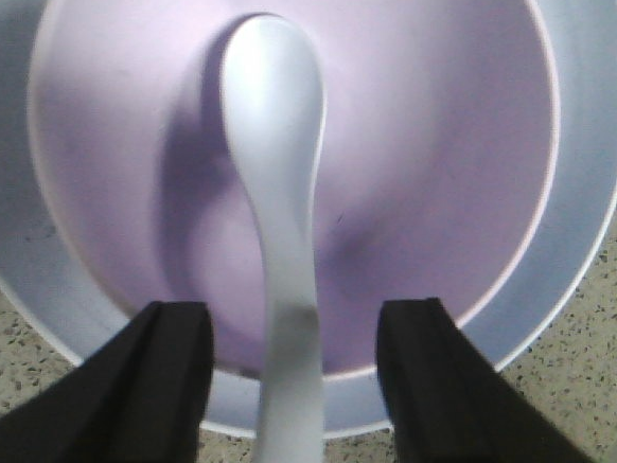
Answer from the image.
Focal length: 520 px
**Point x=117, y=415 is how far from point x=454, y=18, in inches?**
5.5 in.

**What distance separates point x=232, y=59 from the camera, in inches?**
6.8 in.

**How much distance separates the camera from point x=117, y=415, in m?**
0.075 m.

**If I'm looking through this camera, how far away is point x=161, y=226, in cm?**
15.6 cm.

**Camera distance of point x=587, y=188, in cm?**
19.4 cm.

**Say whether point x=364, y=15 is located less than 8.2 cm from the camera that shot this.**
No.

